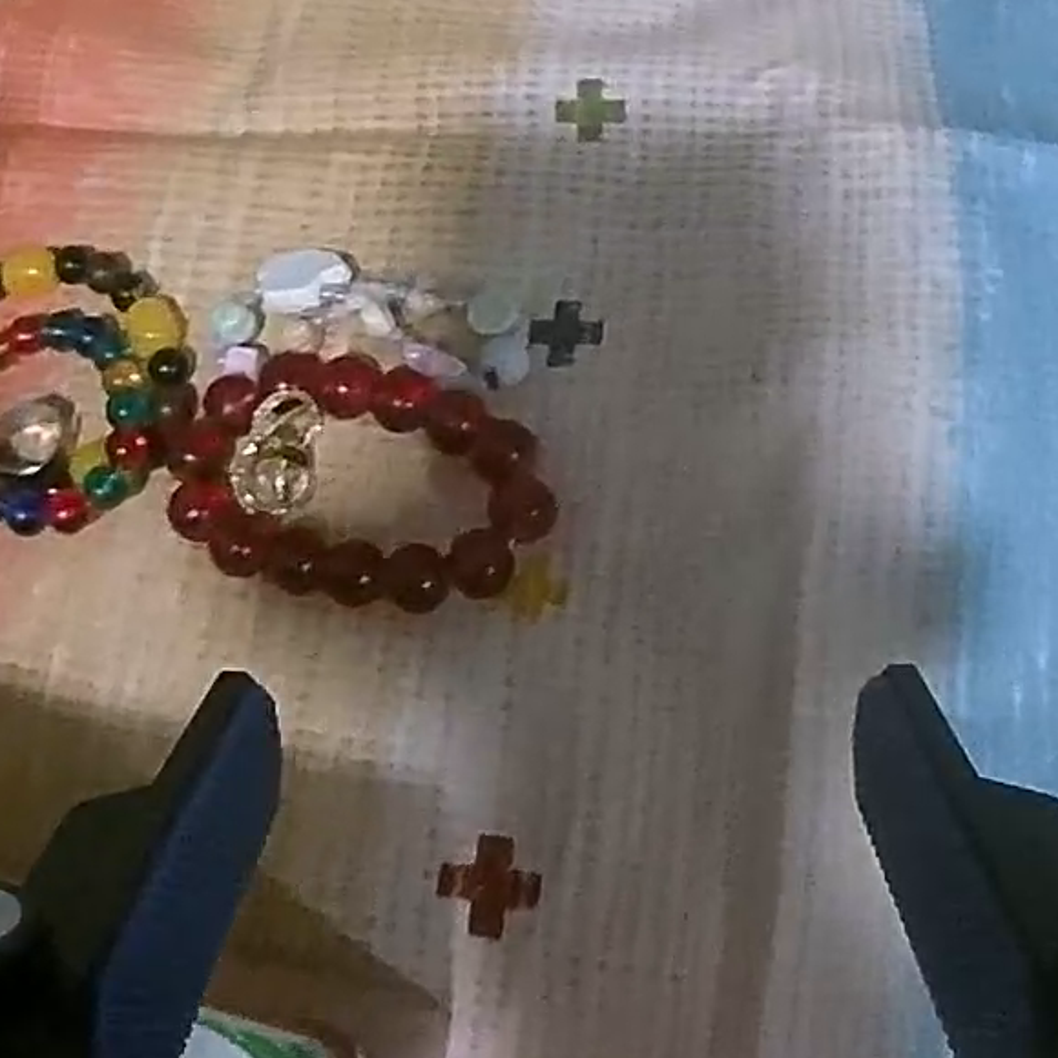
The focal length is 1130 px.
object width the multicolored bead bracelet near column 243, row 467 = 5.0 cm
